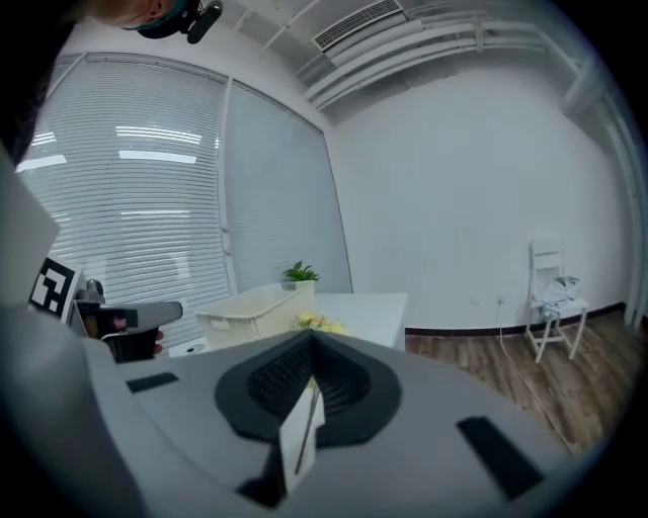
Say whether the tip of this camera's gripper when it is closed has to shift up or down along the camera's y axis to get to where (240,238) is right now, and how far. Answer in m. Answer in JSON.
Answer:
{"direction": "up", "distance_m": 0.154}

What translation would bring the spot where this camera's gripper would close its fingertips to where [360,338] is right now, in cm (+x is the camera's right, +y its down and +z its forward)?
(11.8, 16.0, 26.7)

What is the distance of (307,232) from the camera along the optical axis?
42.09 inches

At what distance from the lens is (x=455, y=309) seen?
3.524 ft

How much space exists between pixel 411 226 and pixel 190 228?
5.083 ft

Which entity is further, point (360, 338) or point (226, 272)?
point (226, 272)

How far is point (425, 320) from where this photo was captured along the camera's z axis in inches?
48.62

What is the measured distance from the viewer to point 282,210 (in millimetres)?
923

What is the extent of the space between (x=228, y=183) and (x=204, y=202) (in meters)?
0.17

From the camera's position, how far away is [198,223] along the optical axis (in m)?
0.56

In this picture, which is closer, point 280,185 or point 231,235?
point 231,235

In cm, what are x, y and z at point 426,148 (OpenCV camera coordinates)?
(98.5, -101.6, 104.9)

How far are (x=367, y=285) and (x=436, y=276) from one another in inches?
25.48

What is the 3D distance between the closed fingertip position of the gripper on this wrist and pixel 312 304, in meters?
0.45

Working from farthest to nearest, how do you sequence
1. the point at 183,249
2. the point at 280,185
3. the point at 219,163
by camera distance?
the point at 280,185 > the point at 219,163 > the point at 183,249

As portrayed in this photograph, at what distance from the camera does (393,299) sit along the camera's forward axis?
59.5 cm

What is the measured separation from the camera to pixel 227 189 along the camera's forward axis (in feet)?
2.16

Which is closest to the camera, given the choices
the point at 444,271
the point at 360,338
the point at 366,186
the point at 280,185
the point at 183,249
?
the point at 360,338

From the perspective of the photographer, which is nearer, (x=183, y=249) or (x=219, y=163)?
(x=183, y=249)

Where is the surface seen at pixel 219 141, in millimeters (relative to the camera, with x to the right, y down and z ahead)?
(-530, -626, 605)

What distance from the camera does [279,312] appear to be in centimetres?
34.8

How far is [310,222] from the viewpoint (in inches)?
43.38

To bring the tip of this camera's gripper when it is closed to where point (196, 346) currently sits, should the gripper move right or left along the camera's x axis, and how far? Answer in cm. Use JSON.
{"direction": "left", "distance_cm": 41.8}

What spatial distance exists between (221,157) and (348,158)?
1.35 metres

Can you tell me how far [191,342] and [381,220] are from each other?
5.187ft

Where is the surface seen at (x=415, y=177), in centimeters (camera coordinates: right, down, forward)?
(87.2, -73.7, 115.6)

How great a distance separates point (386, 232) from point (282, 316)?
50.94 inches
